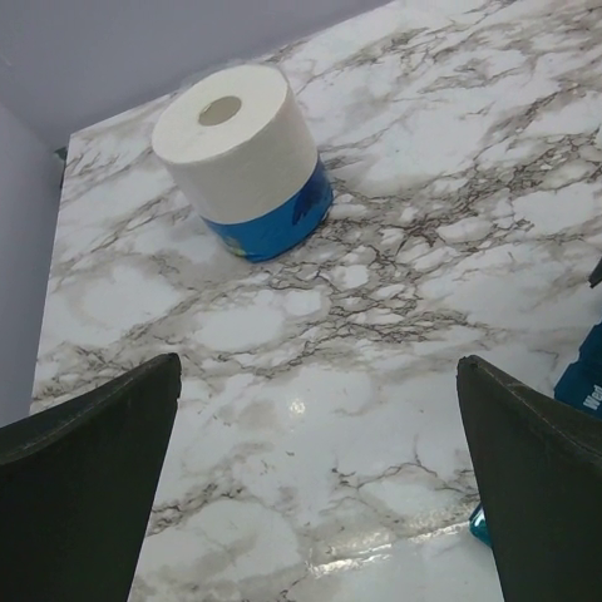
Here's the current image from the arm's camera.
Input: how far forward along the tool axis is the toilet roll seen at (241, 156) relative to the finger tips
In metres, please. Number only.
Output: 0.208
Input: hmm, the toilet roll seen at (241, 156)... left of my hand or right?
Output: left
